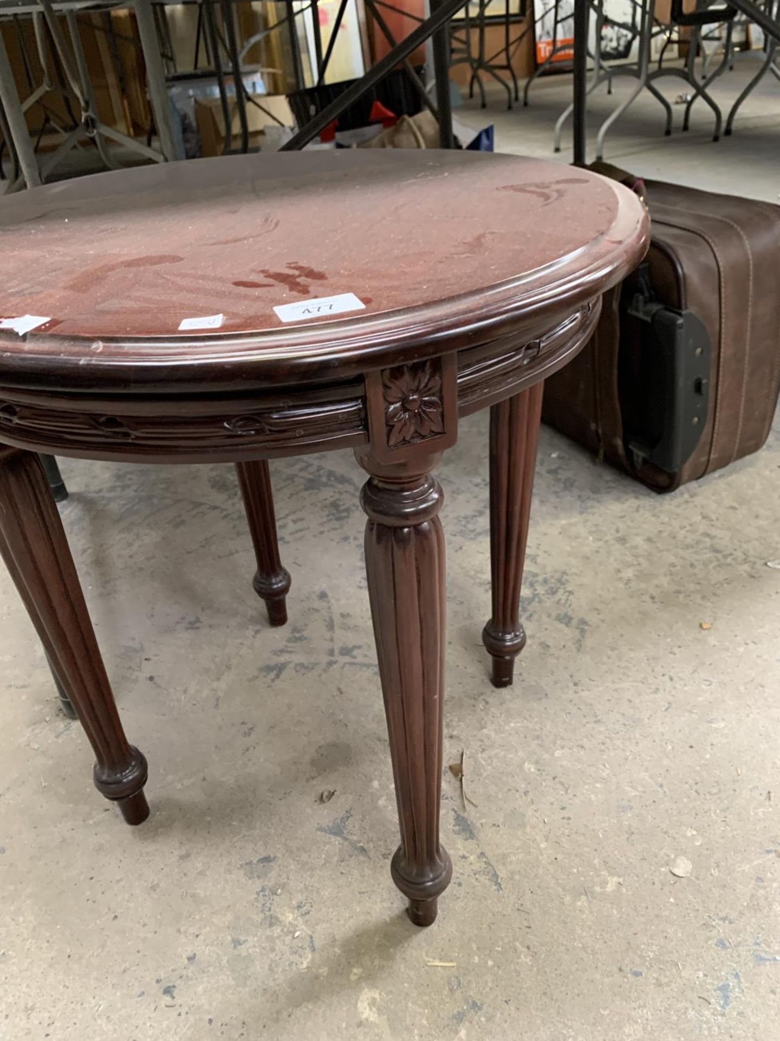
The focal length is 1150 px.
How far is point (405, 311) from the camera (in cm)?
86.5
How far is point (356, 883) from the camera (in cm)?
116.6
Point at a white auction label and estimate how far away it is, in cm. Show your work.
Position in the image: (319, 307)
Edge pixels: (277, 313), (362, 301)
Size in pixels = sqrt((362 - 277)^2 + (313 - 301)^2) = 86 px
Physical size: about 6.6 cm
Distance from the camera = focal length * physical size / size in pixels = 1150 * 6.6 / 86 = 88.3 cm
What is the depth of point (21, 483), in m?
1.06
